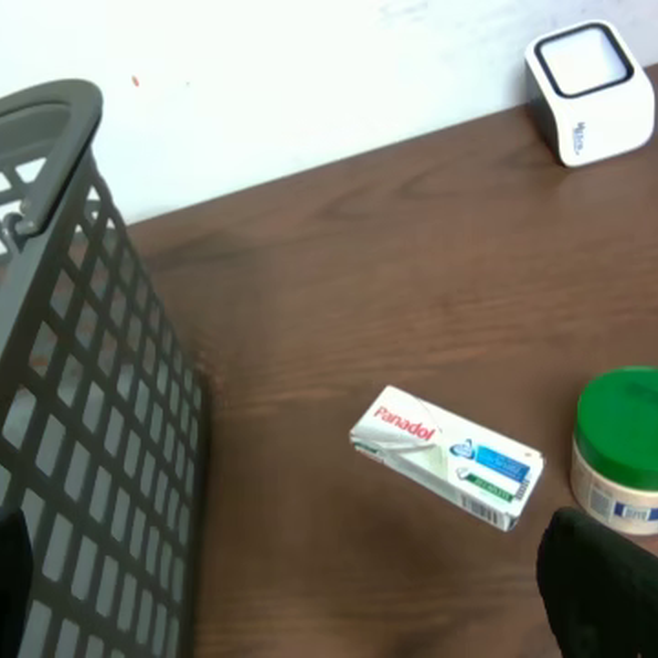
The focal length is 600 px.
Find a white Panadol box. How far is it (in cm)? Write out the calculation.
Position in the image: (454, 456)
Opposite edges: (366, 413), (529, 495)
Span in the image = sqrt((529 - 366)^2 + (495 - 413)^2) = 182 px
Actual span: about 12.1 cm
Depth = focal length * actual span / span in the image = 600 * 12.1 / 182 = 39.9 cm
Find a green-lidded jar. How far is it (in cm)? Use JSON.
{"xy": [644, 430], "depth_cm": 30.7}
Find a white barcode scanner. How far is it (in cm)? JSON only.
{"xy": [593, 94], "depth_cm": 54.0}
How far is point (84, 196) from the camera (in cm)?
30.5
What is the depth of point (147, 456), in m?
0.349
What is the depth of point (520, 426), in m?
0.421
